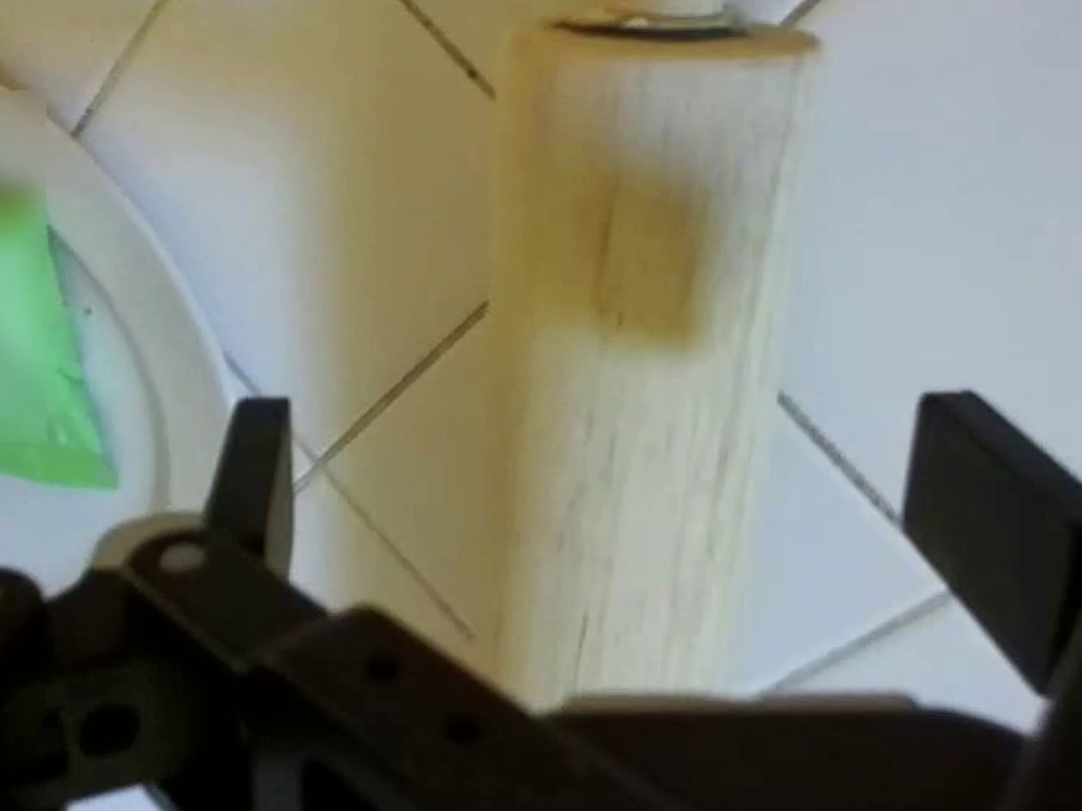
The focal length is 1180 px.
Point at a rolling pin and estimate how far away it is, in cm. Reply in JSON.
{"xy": [652, 95], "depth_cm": 21.8}
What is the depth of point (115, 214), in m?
0.305
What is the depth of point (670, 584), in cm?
25.8
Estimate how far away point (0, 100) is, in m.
0.306
